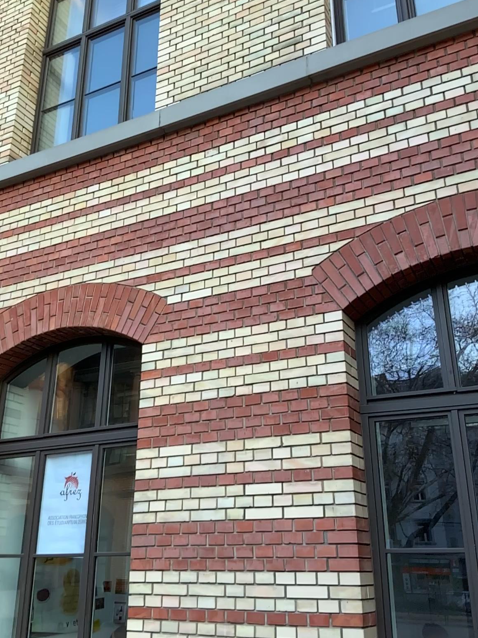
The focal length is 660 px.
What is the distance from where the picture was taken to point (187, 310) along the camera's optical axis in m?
4.80

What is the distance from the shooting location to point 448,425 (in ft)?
12.9

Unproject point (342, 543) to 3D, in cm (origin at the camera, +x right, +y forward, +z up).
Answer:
(59, 376, -126)

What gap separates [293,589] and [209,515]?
72 cm

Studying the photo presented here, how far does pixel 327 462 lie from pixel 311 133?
7.70 feet

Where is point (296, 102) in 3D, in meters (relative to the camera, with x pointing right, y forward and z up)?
(0.43, 4.93, 1.63)

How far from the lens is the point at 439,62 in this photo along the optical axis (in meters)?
4.44

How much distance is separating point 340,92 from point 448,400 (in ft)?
7.65

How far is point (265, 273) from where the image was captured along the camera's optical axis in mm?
4579

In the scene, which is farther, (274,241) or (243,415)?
(274,241)

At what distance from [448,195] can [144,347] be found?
7.81 ft

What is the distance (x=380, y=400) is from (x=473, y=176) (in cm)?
151

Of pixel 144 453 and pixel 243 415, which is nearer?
pixel 243 415

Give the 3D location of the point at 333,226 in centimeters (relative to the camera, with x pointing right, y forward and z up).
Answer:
(64, 445, 63)

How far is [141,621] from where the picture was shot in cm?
421

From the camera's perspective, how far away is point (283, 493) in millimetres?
4025

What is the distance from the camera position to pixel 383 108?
4552 millimetres

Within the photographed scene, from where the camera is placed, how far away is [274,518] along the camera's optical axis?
401cm

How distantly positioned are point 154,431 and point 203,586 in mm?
1087

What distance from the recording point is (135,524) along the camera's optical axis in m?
4.45
